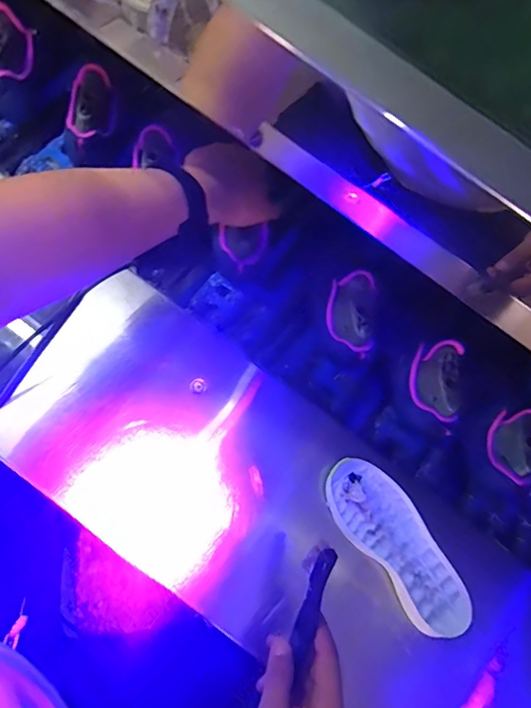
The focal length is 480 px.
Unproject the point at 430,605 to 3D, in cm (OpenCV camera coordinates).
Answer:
(17.1, 26.0, 49.1)

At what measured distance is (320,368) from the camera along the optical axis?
24.12 inches

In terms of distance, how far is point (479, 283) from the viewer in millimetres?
601

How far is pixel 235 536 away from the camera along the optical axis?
61.8cm

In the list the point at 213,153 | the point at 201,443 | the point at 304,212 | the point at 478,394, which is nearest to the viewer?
the point at 213,153

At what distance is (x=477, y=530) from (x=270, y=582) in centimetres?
26.2

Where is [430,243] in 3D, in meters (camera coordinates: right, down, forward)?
(0.213, -0.143, 0.612)

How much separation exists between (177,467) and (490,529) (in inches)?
22.02

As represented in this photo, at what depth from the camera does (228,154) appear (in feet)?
1.680

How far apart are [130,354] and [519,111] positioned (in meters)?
0.586

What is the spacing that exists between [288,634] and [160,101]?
0.599 metres

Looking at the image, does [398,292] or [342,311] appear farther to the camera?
[398,292]

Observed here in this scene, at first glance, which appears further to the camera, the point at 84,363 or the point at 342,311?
the point at 84,363

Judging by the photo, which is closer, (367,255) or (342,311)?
(342,311)

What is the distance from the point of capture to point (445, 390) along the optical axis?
54.0 centimetres

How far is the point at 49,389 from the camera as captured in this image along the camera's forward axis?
27.50 inches

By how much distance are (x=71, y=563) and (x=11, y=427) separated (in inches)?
23.29

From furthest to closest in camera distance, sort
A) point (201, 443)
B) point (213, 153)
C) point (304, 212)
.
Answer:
point (201, 443)
point (304, 212)
point (213, 153)

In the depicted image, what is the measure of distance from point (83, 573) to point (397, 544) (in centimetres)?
89.2

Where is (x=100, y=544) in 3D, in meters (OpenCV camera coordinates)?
(-0.396, 0.458, 1.148)

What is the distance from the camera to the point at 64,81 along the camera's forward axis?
0.642m

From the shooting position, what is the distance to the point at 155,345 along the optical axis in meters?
0.729

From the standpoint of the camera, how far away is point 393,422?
59.8 centimetres
